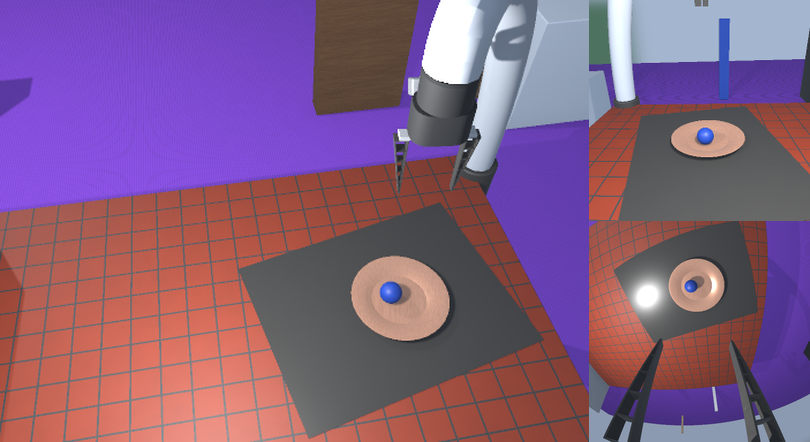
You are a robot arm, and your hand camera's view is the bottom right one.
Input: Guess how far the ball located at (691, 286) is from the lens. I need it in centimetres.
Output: 33.7 centimetres
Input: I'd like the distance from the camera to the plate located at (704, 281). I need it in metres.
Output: 0.367 metres
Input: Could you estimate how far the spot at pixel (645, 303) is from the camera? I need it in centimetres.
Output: 40.1 centimetres
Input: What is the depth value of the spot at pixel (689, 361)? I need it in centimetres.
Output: 57.2 centimetres
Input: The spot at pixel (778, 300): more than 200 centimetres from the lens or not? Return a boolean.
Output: False
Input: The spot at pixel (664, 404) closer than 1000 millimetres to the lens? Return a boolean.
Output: False
